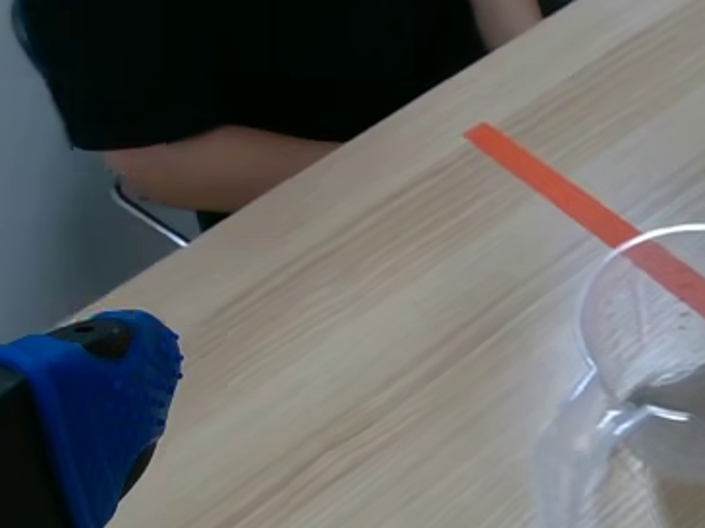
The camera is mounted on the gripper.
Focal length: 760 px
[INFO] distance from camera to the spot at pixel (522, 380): 39.5 cm
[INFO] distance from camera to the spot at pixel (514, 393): 39.0 cm
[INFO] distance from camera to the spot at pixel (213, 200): 71.3 cm
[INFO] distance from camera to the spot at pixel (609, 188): 46.5 cm
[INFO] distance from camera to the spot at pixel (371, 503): 37.4 cm
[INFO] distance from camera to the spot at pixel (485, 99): 56.1 cm
